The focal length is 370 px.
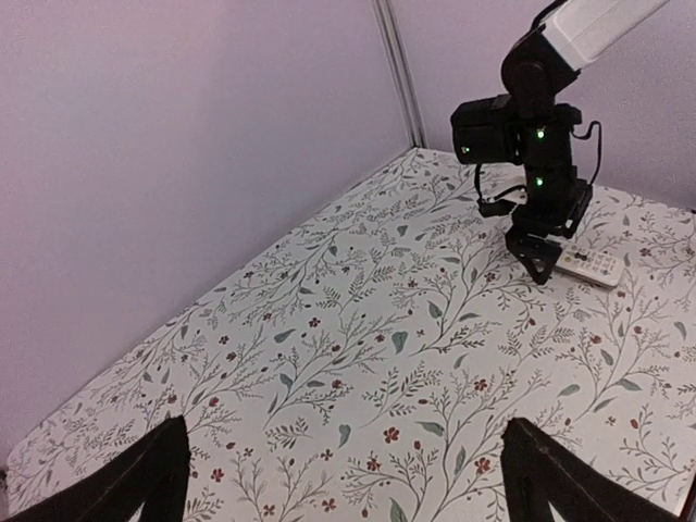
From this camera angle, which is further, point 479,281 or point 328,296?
point 328,296

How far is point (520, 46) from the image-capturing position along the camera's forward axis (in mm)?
274

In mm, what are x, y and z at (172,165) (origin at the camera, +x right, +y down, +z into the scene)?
(-275, -143, 538)

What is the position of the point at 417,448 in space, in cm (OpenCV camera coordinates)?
(6.9, 18.5, 32.0)

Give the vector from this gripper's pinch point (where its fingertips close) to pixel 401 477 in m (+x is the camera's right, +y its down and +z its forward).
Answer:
(0.052, 0.154, 0.206)

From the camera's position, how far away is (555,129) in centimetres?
31.7

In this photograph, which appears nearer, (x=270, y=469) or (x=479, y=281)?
(x=270, y=469)

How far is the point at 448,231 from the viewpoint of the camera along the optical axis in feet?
1.86

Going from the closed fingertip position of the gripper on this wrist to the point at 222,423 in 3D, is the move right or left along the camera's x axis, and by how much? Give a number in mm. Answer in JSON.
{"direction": "left", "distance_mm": 148}

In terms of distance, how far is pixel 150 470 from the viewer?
7.1 cm

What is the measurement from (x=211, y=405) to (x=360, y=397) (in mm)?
196

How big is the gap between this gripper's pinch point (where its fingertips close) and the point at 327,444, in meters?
0.29

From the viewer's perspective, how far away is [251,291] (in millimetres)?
592

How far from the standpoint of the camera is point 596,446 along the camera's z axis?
0.836 ft

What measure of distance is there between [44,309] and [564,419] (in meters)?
0.71

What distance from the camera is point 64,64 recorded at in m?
0.38

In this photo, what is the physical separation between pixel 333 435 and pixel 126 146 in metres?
0.49

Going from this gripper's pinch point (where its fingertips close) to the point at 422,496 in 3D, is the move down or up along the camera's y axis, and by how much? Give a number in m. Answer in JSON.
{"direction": "down", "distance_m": 0.163}

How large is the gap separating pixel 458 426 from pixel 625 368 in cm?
19.0

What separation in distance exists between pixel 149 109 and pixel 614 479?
728mm

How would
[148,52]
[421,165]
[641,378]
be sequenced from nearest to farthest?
[641,378] < [148,52] < [421,165]

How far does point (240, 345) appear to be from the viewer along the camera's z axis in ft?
1.64

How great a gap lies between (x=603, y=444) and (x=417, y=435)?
7.19 inches

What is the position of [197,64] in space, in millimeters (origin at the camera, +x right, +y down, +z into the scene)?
(-236, -305, 509)

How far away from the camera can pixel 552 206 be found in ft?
1.20

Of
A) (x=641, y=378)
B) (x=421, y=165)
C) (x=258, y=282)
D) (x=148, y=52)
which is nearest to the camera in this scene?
(x=641, y=378)

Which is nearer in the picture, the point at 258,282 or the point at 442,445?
the point at 442,445
